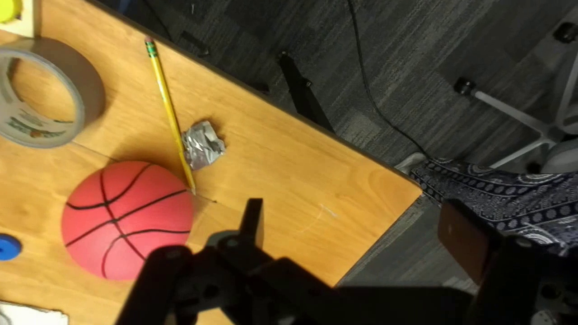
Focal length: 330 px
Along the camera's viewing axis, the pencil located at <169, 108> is 33.7 cm out.
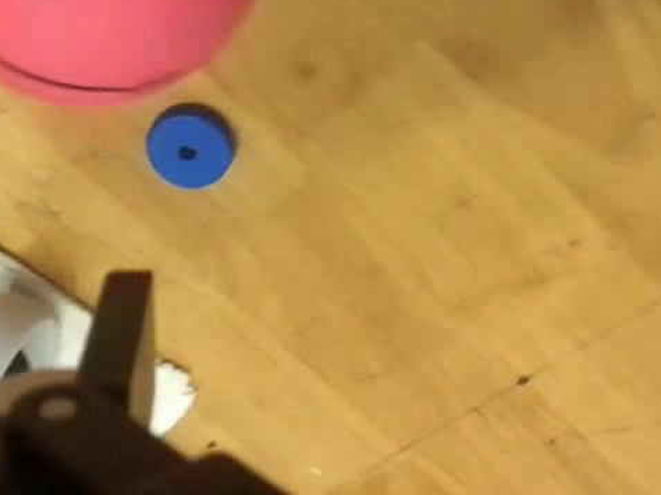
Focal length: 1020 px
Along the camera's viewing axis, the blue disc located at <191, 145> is 42.6 cm out.
